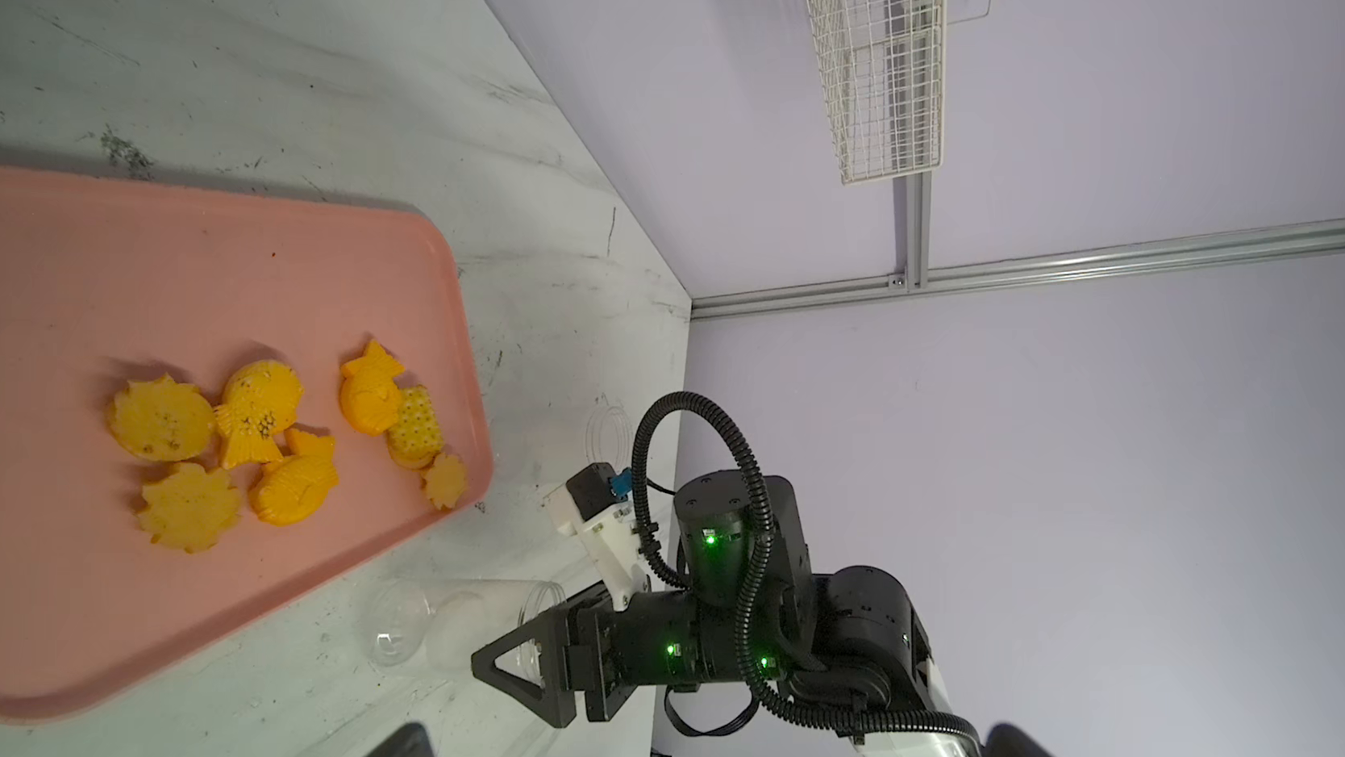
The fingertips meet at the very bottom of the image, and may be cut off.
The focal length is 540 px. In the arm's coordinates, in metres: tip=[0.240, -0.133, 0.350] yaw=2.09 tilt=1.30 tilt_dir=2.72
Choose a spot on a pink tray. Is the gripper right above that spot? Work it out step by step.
Pink tray: pixel (112, 279)
Going straight down, the gripper lands: left of the image
Gap right in the image ≈ 0.046 m
Gap up in the image ≈ 0.150 m
Image right, in the arm's axes = (cos(yaw), sin(yaw)) = (cos(2.09), sin(2.09)) = (-0.496, 0.868)
Image up, in the arm's axes = (-sin(yaw), cos(yaw)) = (-0.868, -0.496)
Move = gap right × image right + gap up × image up = 0.046 × (-0.496, 0.868) + 0.150 × (-0.868, -0.496) = (-0.153, -0.034) m
Goal = tip + move = (0.240, -0.133) + (-0.153, -0.034) = (0.087, -0.167) m
Length of the move = √((-0.153)² + (-0.034)²) = 0.157 m
Lined up (within 0.02 m)? 0.157 ≥ 0.02, so no
